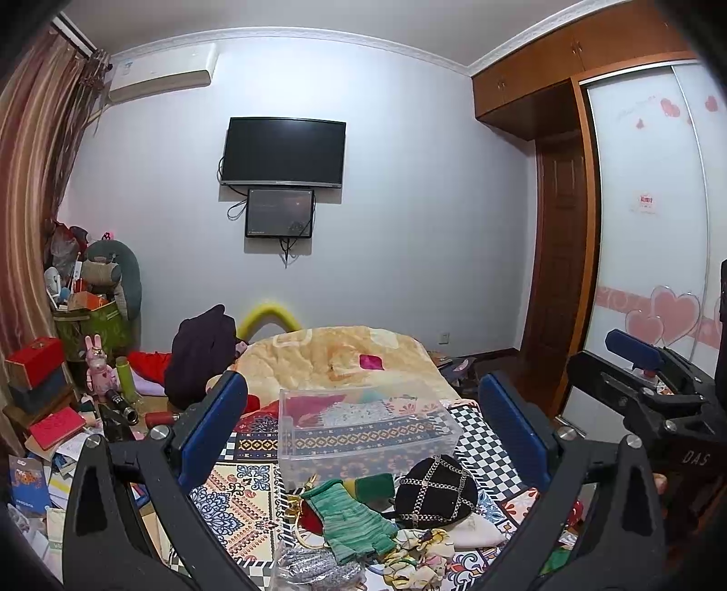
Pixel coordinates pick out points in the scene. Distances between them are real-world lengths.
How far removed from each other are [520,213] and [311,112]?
74.48 inches

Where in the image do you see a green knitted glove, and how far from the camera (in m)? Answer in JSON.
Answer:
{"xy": [350, 518], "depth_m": 0.232}

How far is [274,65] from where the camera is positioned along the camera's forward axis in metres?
1.35

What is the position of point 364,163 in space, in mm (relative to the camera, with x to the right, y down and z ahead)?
(2, -841, 1670)

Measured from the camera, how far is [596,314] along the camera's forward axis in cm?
107.7

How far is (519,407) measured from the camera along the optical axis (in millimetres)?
82

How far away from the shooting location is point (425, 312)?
2008 mm

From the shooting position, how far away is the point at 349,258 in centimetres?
176.7

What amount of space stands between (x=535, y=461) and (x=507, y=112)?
2334mm

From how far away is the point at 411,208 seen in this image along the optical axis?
182.0 cm

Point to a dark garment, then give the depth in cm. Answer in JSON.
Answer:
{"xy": [200, 359], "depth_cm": 82.4}

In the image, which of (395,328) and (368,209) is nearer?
(368,209)

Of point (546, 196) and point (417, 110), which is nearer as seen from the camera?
point (417, 110)

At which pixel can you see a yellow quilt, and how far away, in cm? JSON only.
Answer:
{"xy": [345, 354], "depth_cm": 96.3}

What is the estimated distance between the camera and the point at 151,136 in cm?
121.3

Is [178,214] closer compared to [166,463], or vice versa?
[166,463]

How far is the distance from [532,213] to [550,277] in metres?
0.61

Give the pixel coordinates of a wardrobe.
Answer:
(650,254)

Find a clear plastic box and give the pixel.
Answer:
(364, 424)

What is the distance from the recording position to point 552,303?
194.8cm

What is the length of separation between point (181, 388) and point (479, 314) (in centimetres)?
212.0

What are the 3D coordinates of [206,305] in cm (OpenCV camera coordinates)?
(-99.1, 7.6, 155.1)
